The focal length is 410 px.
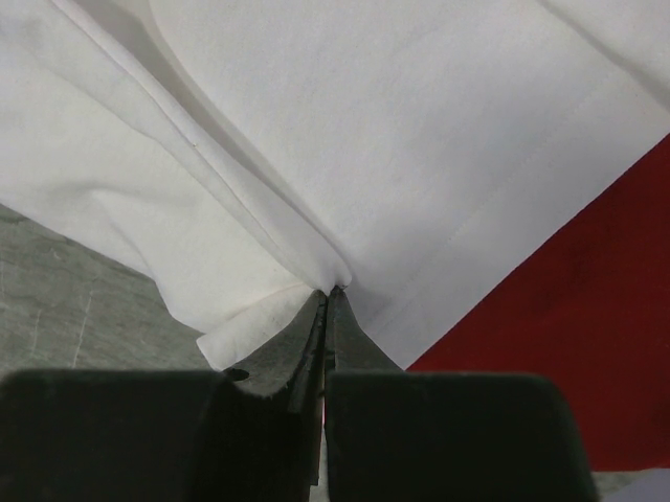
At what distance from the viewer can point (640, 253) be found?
0.144m

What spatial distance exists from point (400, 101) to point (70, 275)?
0.175 metres

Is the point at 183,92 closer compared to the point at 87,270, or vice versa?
the point at 183,92

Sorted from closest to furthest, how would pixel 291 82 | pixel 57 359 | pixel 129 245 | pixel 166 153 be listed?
pixel 291 82 → pixel 166 153 → pixel 129 245 → pixel 57 359

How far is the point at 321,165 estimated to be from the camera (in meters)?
0.134

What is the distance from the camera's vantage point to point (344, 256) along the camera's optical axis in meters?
0.144

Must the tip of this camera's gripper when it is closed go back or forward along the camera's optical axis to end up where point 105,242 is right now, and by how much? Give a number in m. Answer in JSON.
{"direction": "forward", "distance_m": 0.021}

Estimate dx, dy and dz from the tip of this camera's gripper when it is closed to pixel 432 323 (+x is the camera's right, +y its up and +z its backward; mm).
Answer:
(38, -9, -2)

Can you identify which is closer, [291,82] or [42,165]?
[291,82]

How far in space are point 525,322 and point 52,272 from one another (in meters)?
0.215

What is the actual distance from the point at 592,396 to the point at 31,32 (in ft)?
0.833

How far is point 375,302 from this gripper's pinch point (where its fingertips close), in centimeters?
1.7

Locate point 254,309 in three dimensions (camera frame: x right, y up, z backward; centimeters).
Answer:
(-3.5, -2.4, -16.2)

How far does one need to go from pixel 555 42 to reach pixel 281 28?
3.02 inches

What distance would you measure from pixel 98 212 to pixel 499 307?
16.2 cm

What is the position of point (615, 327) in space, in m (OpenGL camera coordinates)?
(0.108, -0.032, -0.162)

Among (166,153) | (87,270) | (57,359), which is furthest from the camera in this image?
(57,359)

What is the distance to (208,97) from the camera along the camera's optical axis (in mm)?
131

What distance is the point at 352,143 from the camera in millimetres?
130

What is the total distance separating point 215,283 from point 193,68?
0.077m

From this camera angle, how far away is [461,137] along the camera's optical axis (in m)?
0.125

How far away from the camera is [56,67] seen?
0.452ft

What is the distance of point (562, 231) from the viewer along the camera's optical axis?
0.460ft

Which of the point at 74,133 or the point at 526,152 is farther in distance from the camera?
the point at 74,133

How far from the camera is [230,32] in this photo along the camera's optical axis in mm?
121

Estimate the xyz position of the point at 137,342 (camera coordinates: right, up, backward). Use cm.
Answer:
(-10.8, -4.9, -21.5)

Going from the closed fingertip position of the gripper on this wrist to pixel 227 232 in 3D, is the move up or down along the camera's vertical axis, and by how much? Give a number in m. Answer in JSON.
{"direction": "up", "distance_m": 0.024}
